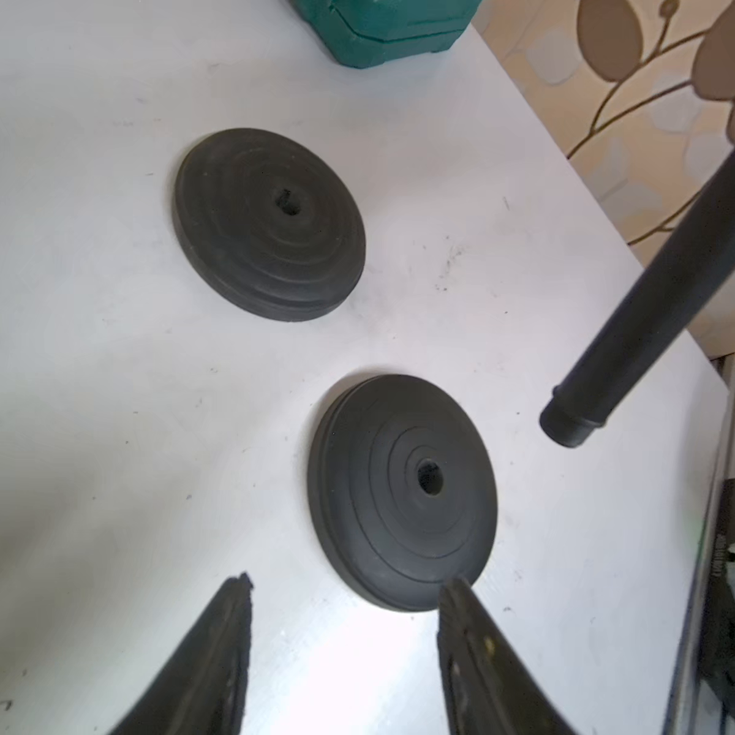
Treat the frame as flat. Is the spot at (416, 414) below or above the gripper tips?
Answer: Above.
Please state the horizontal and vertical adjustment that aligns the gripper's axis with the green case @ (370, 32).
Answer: Right: 1.8 cm and up: 15.9 cm.
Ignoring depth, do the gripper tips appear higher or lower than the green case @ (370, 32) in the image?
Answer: Lower.
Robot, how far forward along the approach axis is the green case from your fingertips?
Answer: 31.4 cm.
